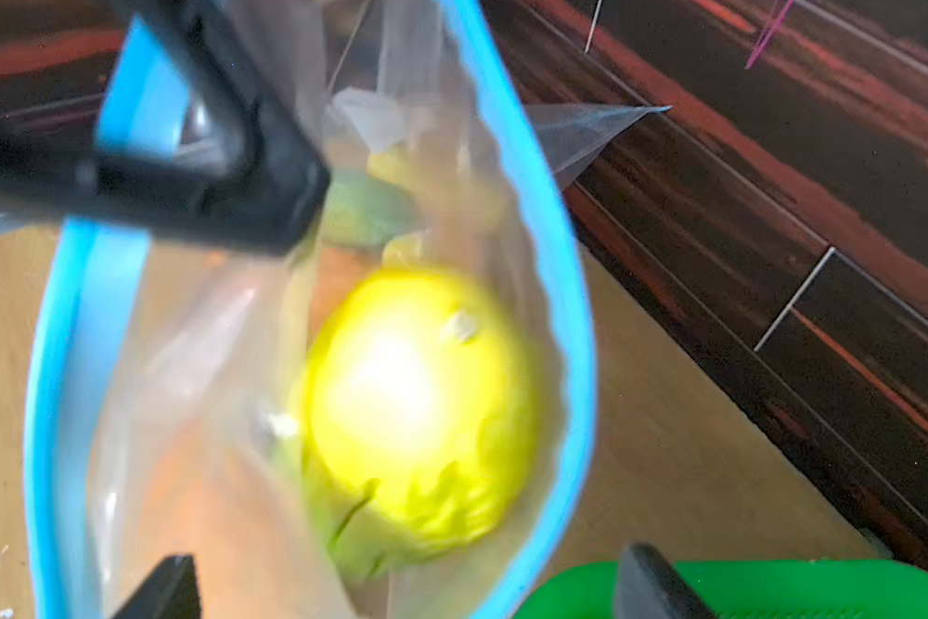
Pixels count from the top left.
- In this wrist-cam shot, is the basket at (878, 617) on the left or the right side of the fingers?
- right
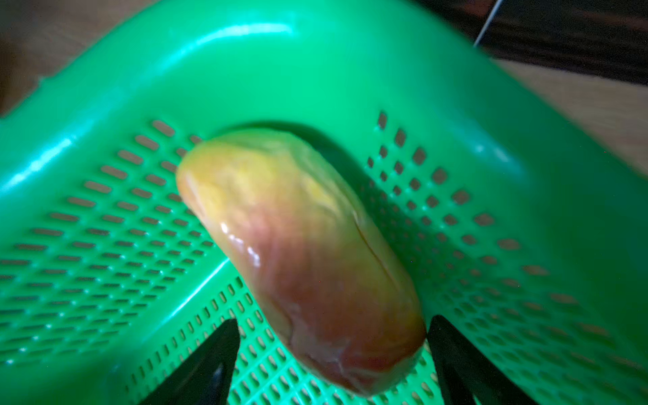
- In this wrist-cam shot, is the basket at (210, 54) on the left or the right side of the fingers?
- left
